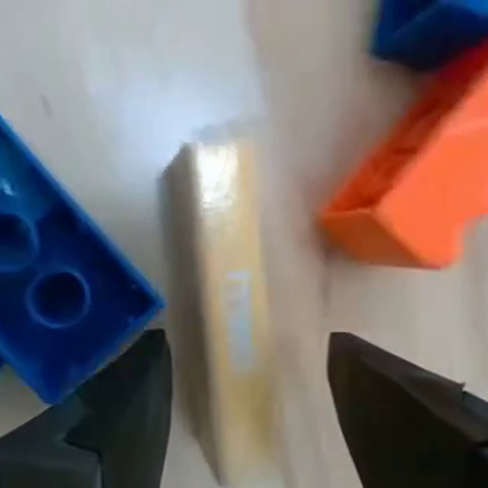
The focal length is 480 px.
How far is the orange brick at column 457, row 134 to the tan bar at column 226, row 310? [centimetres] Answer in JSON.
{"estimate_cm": 7}
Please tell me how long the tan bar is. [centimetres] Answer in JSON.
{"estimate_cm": 8}
